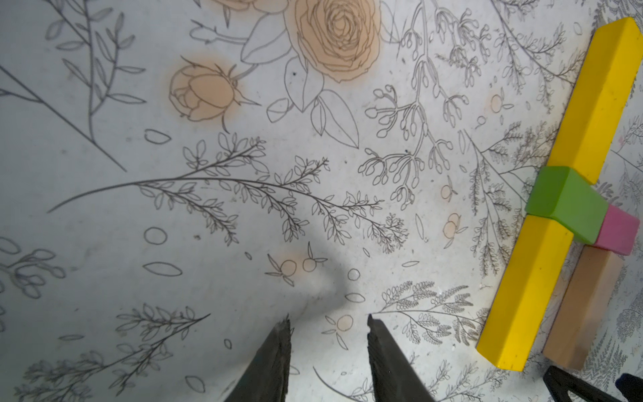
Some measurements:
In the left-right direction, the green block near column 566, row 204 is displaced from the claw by 14.7 cm right.
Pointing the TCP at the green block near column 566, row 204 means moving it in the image up.
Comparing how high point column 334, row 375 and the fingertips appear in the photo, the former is lower.
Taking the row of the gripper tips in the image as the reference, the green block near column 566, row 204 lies above it.
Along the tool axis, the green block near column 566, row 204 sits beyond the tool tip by 5.8 cm.
